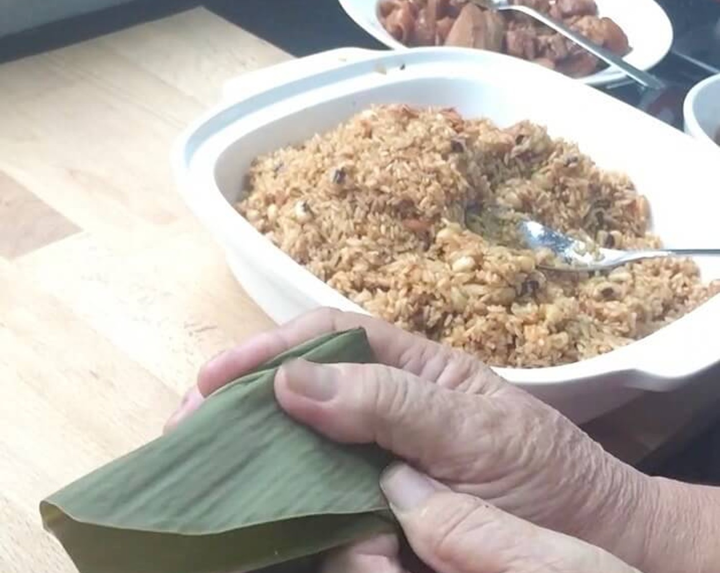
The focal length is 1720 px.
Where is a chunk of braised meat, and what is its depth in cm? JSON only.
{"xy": [603, 33], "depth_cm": 122.1}
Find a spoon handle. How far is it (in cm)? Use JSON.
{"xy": [592, 47], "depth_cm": 116.9}
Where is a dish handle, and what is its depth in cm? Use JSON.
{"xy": [290, 72], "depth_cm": 103.8}
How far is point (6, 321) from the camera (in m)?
0.907
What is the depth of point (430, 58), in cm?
107.1
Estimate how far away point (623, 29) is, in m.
1.267
